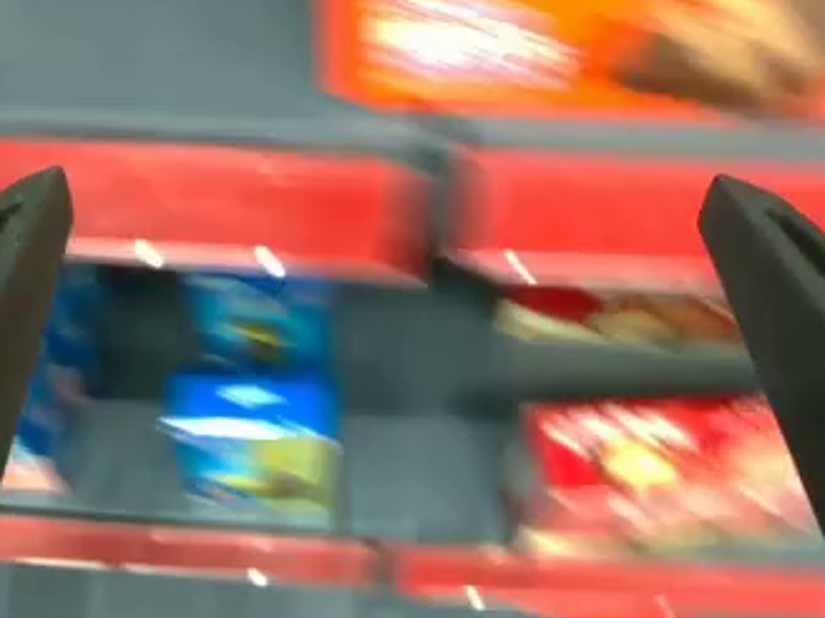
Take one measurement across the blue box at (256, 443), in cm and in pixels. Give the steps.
Actual size: about 11.0 cm
Opposite edges: (173, 439), (339, 448)
Size in pixels = sqrt((339 - 173)^2 + (448 - 439)^2) = 166 px
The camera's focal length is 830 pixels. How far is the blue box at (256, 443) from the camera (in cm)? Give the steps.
Distance = focal length * actual size / size in pixels = 830 * 11.0 / 166 = 55.0 cm
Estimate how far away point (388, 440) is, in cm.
65.7
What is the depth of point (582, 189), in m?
0.285
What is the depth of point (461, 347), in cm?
70.6
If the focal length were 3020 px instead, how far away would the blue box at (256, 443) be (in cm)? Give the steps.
Distance = focal length * actual size / size in pixels = 3020 * 11.0 / 166 = 200.1 cm
